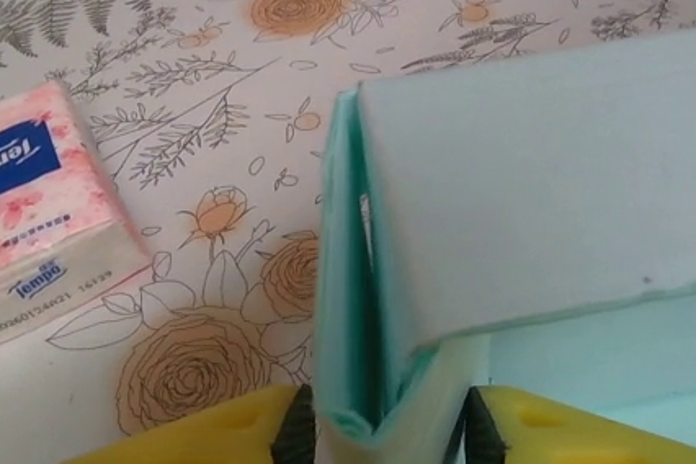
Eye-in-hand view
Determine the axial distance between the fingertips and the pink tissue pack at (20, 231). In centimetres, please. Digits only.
7.1
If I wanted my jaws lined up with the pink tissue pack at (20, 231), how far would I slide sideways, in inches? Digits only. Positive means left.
3.7
